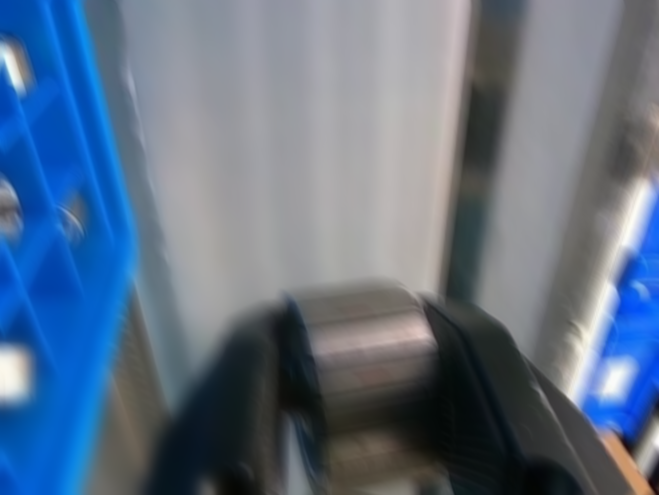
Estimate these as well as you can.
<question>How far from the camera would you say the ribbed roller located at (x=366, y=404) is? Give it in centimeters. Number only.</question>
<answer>8.4</answer>
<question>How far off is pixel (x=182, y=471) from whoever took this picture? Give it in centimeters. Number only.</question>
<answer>6.3</answer>
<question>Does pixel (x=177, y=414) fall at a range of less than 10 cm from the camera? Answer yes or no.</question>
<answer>Yes</answer>
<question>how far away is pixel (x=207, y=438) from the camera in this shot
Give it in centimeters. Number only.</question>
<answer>6.5</answer>
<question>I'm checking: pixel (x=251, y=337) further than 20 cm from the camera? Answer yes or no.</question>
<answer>No</answer>
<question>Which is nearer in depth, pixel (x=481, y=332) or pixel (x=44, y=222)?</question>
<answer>pixel (x=481, y=332)</answer>
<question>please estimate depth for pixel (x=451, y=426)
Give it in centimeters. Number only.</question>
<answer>8.7</answer>
